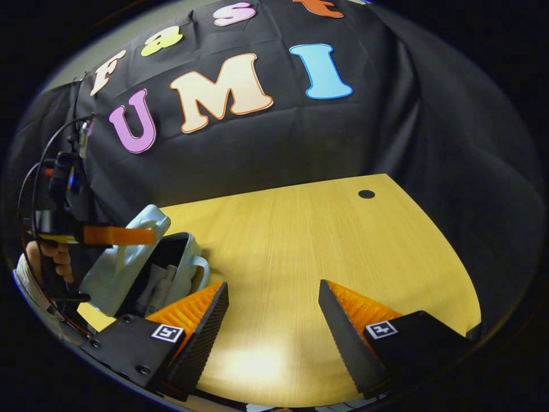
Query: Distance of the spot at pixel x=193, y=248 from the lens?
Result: approx. 16.8 inches
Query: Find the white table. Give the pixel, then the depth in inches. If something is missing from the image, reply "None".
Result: None
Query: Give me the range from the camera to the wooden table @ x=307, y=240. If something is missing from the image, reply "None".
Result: approx. 18.0 inches
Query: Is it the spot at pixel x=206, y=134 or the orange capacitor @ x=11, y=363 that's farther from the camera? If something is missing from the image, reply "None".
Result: None
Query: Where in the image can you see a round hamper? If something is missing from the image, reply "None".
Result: None
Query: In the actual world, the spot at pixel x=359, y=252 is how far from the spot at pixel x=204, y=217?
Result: approx. 22.0 inches
